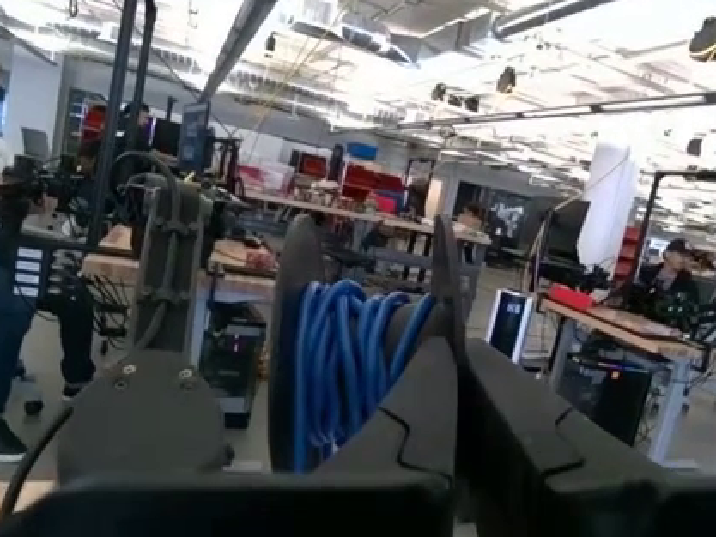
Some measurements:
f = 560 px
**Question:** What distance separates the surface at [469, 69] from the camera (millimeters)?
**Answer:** 5299 millimeters

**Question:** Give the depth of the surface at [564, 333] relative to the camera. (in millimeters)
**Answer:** 3409 millimeters

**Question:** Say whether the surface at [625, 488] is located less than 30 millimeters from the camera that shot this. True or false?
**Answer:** false

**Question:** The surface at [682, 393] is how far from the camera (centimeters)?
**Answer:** 291.2 centimeters

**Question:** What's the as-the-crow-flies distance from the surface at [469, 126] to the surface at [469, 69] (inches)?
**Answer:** 21.1 inches

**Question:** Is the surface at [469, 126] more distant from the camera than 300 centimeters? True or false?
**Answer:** true

